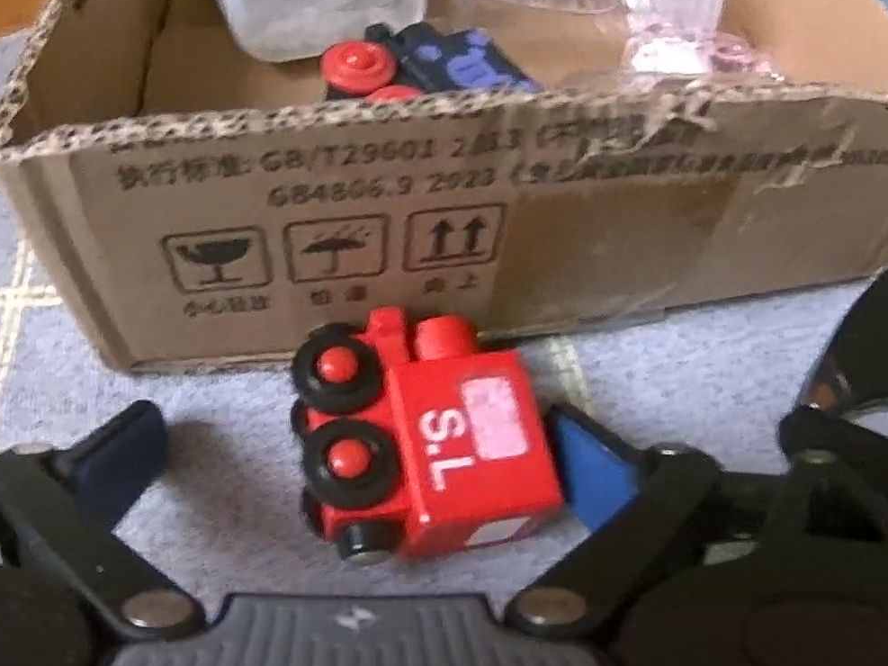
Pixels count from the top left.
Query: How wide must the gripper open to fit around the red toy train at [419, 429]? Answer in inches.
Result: 1.9 inches wide.
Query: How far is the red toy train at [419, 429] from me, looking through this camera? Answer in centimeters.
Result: Roughly 12.8 centimeters.
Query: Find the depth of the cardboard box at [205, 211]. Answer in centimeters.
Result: Depth: 12.0 centimeters.
